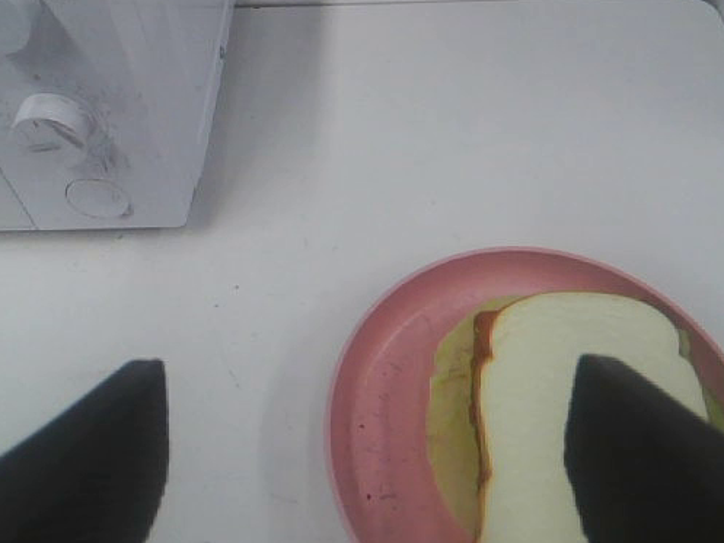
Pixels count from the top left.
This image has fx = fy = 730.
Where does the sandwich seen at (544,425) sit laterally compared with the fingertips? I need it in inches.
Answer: Around 3.3 inches right.
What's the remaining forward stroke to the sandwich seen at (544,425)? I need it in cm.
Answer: It's 17.1 centimeters.
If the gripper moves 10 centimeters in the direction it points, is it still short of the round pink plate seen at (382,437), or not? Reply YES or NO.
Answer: YES
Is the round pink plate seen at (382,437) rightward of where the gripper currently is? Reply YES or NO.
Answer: YES
